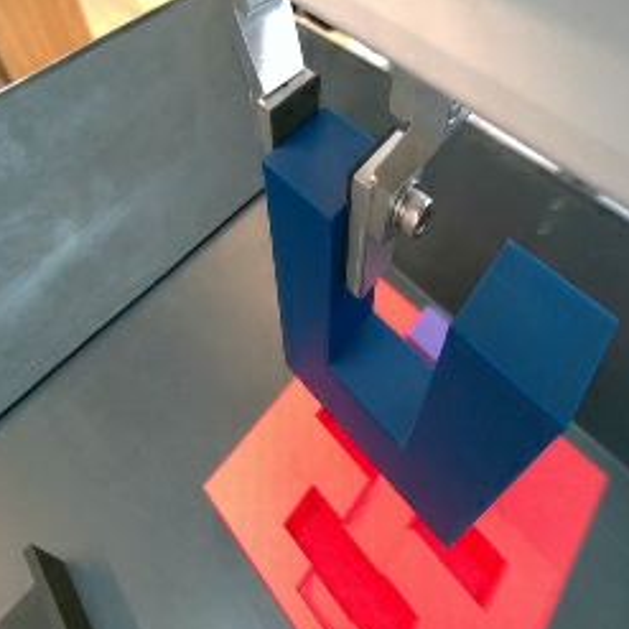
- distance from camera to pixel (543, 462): 327 millimetres
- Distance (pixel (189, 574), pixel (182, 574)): 7 millimetres
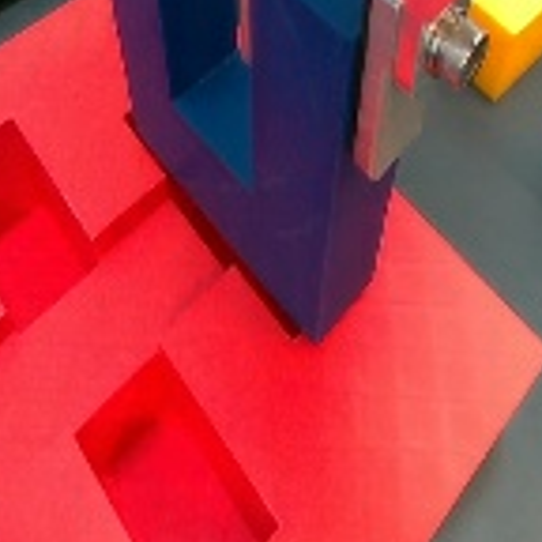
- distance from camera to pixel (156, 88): 202 millimetres
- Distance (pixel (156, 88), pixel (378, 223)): 84 millimetres
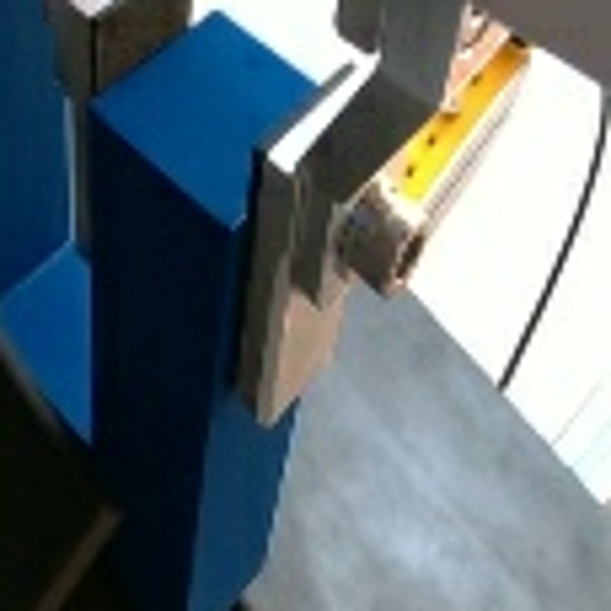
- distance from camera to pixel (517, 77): 586 millimetres
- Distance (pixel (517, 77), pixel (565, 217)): 73 millimetres
